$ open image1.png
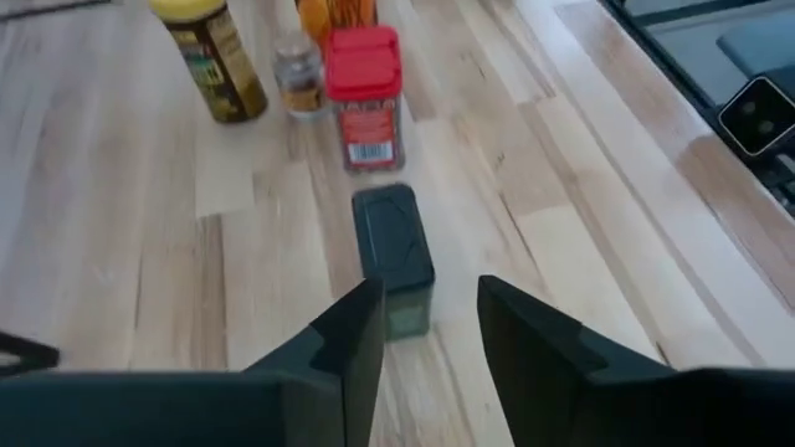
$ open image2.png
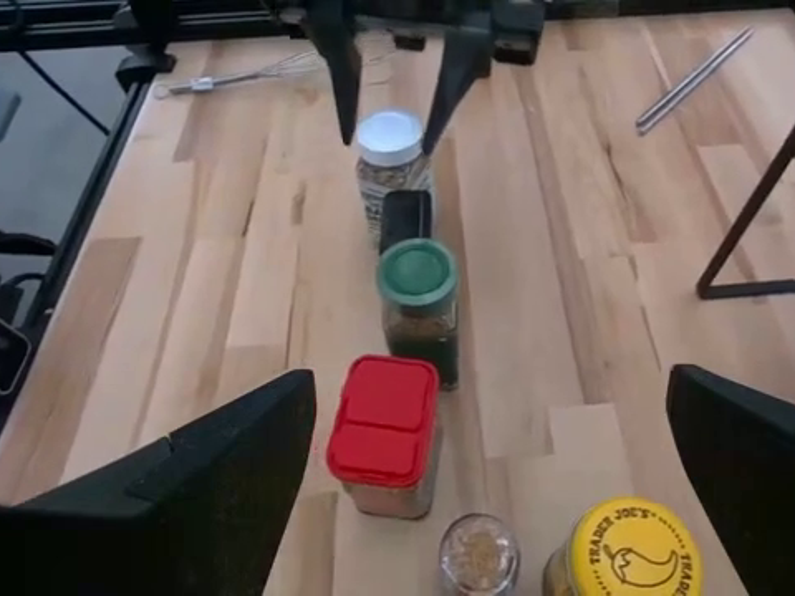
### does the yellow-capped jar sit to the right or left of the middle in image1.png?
left

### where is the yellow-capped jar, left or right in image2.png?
right

